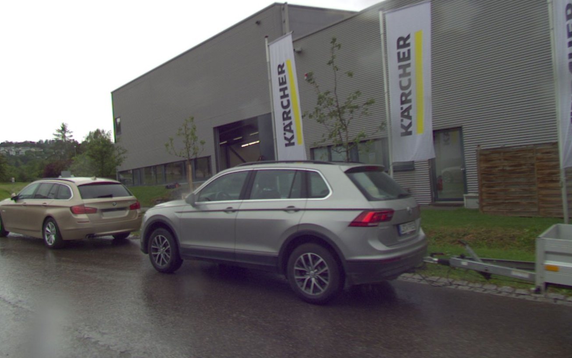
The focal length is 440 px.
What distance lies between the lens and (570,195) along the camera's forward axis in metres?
11.4

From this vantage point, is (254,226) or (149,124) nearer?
(254,226)

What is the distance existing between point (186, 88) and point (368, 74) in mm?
13776

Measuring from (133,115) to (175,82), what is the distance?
6868 mm

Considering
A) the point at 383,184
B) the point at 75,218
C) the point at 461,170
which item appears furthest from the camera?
the point at 461,170

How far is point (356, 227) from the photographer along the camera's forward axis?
15.8 feet

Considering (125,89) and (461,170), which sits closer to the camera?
(461,170)

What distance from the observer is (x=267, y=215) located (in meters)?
5.42

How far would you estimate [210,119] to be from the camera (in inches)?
1009

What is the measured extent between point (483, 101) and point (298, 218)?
11944 mm

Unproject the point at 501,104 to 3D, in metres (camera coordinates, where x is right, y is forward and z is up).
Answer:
(6.65, 14.66, 2.26)

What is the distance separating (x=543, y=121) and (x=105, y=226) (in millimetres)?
12621

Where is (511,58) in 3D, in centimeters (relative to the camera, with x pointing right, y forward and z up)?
(684, 1437, 360)

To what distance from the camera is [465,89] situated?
15325 millimetres

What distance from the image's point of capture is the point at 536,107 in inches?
551

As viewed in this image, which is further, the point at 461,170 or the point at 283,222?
the point at 461,170

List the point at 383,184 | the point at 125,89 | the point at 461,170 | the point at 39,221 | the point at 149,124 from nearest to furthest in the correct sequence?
the point at 383,184
the point at 39,221
the point at 461,170
the point at 149,124
the point at 125,89

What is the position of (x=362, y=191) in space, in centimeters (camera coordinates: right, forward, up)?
(82, 494, -14)

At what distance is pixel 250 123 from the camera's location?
25.7 m

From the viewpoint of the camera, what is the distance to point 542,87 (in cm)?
1383

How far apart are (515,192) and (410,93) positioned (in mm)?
3717

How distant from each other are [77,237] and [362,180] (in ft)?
19.9

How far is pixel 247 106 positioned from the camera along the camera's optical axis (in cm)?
2316
